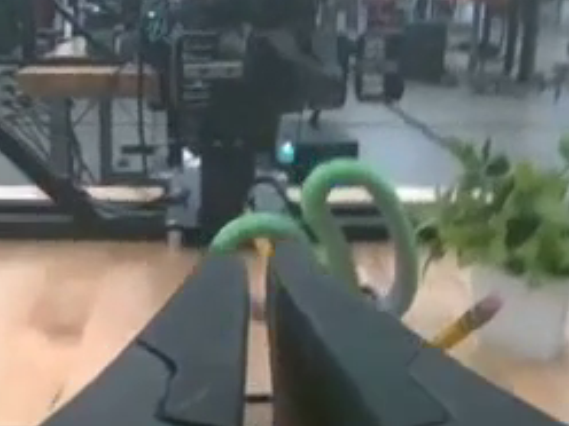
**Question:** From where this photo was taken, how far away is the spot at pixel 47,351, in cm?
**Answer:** 51.7 cm

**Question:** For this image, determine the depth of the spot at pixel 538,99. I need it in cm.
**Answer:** 473.9 cm

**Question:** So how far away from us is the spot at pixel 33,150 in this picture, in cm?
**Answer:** 70.2 cm

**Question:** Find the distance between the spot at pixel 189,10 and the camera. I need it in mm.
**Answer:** 580 mm

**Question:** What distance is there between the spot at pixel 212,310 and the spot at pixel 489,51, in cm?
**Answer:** 493.1 cm

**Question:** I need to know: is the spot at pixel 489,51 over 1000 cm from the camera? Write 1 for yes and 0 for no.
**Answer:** 0

